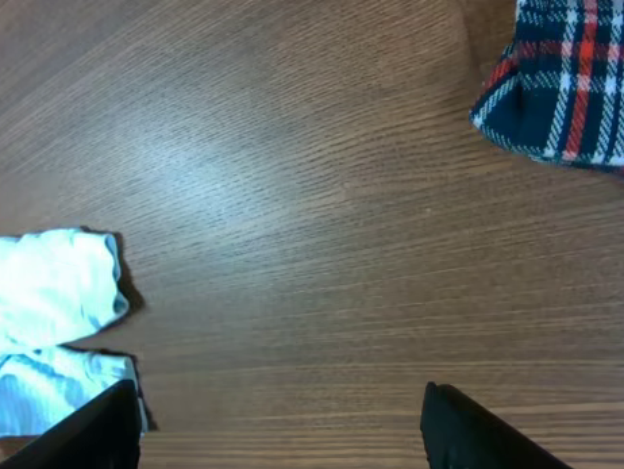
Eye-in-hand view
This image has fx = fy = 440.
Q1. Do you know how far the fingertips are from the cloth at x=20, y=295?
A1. 36.9 centimeters

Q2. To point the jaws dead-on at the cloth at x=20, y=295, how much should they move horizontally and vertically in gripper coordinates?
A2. left 23.8 centimeters, down 12.8 centimeters

